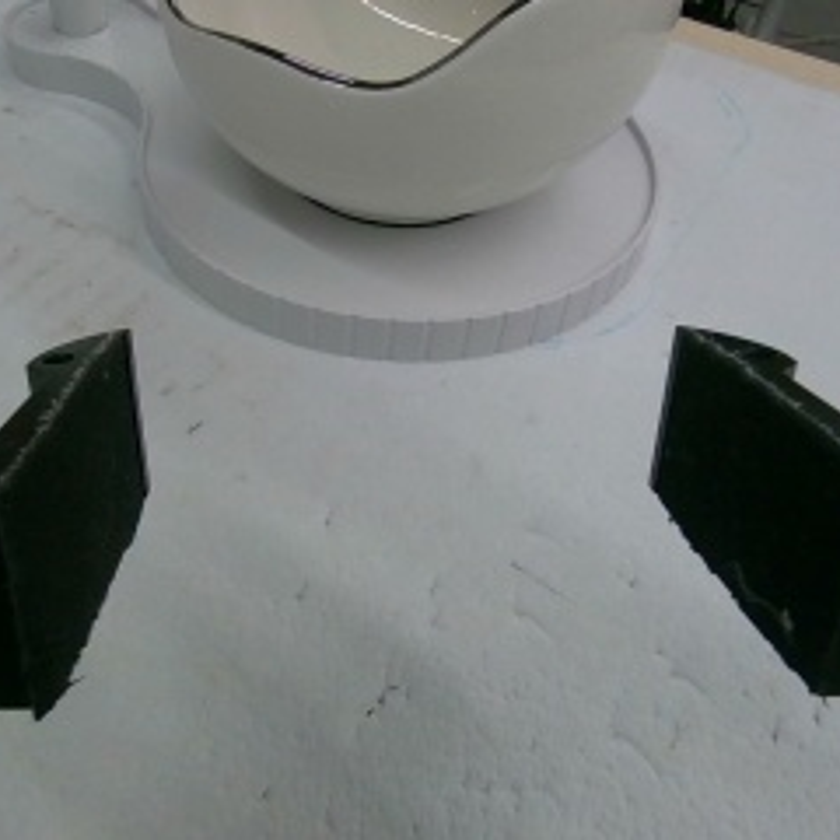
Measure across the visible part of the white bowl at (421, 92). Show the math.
Actual size ≈ 10.5 cm
Opposite edges: (204, 112), (628, 112)
Size in the image = 628 − 204 = 424 px
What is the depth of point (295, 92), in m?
0.167
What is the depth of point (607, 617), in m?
0.160
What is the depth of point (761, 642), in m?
0.157
